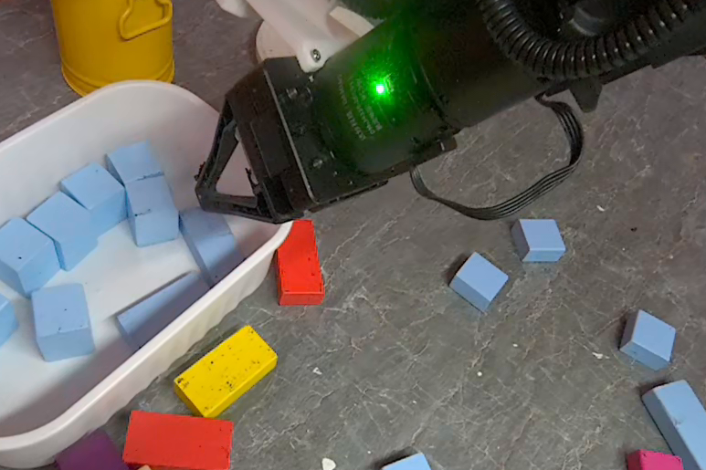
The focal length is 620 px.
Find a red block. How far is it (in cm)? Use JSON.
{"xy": [173, 443], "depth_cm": 35.1}
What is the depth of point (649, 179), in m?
0.543
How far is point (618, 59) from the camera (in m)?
0.196
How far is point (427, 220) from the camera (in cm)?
48.1
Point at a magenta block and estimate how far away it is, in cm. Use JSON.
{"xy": [654, 469], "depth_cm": 38.3}
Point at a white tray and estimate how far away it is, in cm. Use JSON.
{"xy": [15, 404], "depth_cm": 36.1}
